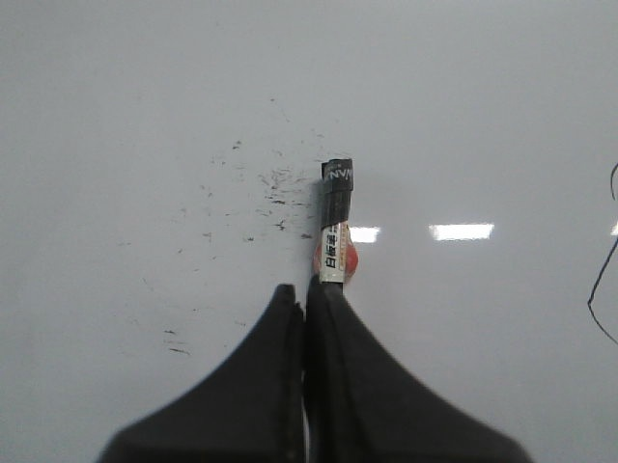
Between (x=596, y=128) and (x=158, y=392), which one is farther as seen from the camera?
(x=596, y=128)

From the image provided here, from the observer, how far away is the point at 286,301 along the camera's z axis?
4.53 inches

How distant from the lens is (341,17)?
0.349m

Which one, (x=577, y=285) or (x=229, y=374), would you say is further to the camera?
(x=577, y=285)

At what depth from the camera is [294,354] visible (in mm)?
97

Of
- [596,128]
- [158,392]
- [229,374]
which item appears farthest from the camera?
[596,128]

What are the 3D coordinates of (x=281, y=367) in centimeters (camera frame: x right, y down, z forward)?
(-0.5, 2.7, 8.2)

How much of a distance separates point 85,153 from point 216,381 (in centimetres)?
30.6

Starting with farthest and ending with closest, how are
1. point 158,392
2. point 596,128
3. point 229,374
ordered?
point 596,128
point 158,392
point 229,374

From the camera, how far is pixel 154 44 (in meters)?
0.346

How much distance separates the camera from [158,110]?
340mm

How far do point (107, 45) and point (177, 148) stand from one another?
0.301 feet

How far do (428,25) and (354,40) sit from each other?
2.17 inches

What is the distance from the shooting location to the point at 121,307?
1.068 ft

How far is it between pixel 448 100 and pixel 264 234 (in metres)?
0.165

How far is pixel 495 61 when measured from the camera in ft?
1.141

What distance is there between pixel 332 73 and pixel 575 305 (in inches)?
9.25

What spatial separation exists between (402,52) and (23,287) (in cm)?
31.3

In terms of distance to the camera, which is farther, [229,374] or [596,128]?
[596,128]

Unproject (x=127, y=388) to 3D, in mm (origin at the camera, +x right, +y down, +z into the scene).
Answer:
(-123, 120, 322)

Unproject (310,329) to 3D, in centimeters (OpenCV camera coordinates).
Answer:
(0.0, 2.9, 11.4)

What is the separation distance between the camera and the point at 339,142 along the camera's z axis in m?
0.340

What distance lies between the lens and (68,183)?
1.098 ft
